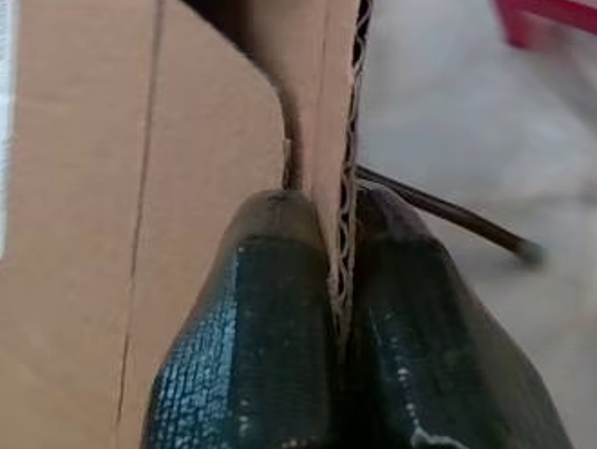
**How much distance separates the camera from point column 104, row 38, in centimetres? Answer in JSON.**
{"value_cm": 12.6}

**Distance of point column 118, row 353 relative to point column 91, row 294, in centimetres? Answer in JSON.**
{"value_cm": 1.2}

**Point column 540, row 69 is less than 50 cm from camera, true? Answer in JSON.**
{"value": false}

